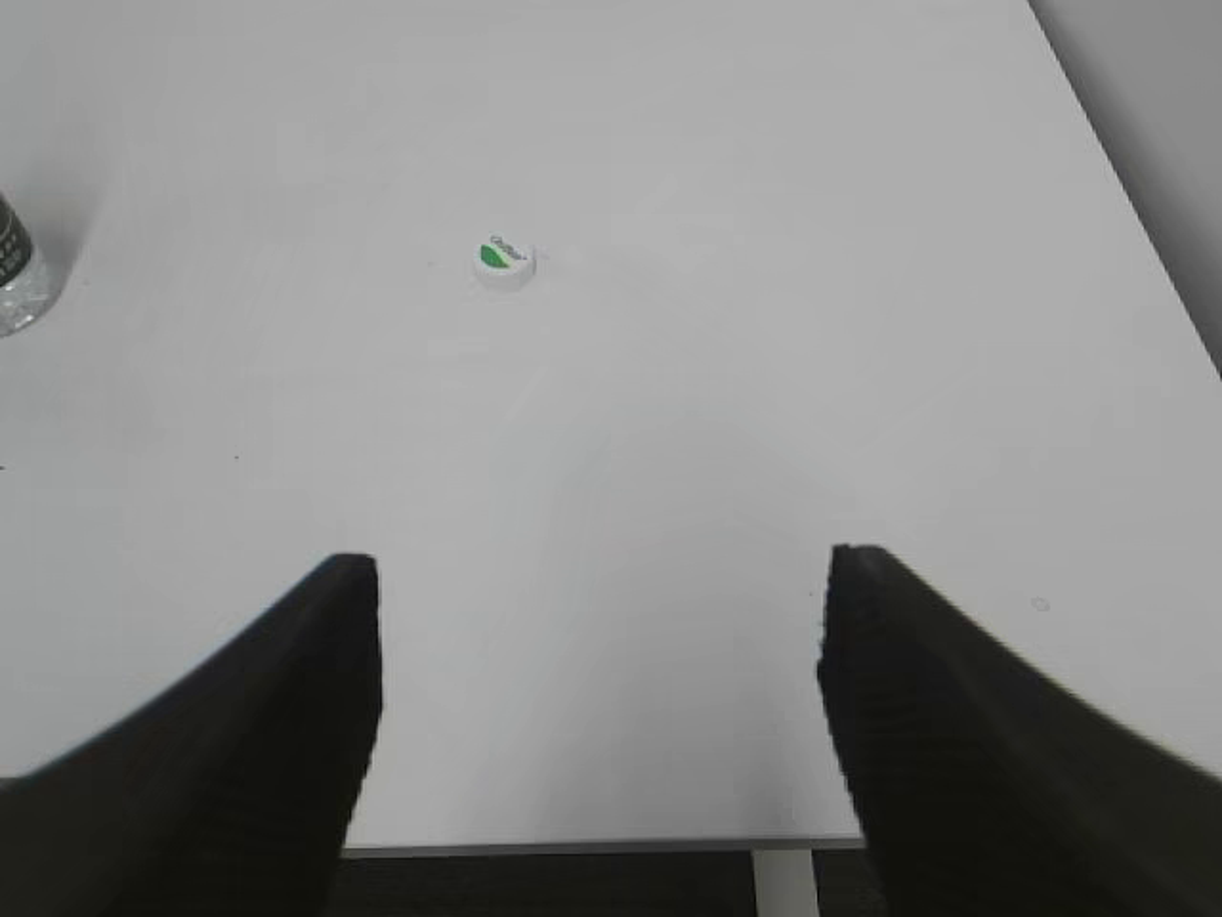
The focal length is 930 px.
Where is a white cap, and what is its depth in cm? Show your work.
Location: (503, 262)
Edge pixels: (474, 262), (535, 262)
Apparent span = 535 - 474 = 61 px
Physical span ~ 3.0 cm
Depth = focal length * physical span / apparent span = 930 * 3.0 / 61 = 45.7 cm
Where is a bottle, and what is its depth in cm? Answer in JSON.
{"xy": [27, 291], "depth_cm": 44.2}
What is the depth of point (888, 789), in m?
0.100
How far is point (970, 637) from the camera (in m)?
0.094
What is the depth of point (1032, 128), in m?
0.551
